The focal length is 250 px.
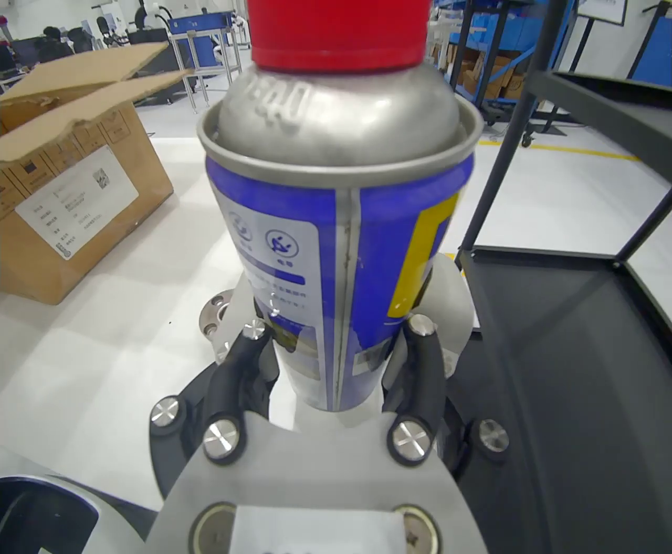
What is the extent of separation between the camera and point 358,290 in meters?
0.065

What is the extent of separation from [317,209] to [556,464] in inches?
18.46

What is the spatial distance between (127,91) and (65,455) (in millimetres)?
321

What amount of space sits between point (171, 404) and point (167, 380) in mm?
175

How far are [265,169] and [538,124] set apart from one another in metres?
3.456

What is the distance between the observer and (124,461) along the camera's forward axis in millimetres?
172

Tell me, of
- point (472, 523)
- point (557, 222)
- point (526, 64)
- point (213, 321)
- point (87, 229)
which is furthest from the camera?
point (526, 64)

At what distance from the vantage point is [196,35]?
2583 mm

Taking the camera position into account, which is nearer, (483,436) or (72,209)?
(483,436)

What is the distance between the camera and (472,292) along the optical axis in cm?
49.0

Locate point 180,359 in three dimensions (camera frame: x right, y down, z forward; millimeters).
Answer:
(-132, 81, 223)

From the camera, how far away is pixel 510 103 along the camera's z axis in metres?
2.314

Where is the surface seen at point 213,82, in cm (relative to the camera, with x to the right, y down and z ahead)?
(-178.7, -298.1, 380.6)

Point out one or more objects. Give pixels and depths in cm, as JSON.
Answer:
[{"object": "flange", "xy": [212, 314], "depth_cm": 22.5}, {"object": "blue label", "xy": [339, 220], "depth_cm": 5.0}]

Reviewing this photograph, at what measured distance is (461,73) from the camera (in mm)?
2512

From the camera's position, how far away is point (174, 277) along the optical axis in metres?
0.287

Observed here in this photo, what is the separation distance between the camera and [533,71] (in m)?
0.317

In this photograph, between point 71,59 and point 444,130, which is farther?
point 71,59
